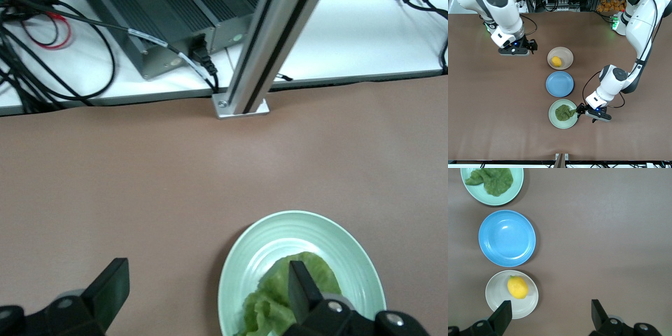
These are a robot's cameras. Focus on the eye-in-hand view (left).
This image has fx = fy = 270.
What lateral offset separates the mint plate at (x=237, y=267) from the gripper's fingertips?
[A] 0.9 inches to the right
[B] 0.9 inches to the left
A
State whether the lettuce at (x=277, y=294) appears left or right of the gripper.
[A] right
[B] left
A
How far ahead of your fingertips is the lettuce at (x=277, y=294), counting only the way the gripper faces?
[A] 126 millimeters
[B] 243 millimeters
A
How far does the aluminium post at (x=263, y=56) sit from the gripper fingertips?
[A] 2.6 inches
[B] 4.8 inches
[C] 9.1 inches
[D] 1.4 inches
C
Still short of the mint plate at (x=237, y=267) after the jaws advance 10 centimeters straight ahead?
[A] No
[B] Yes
B
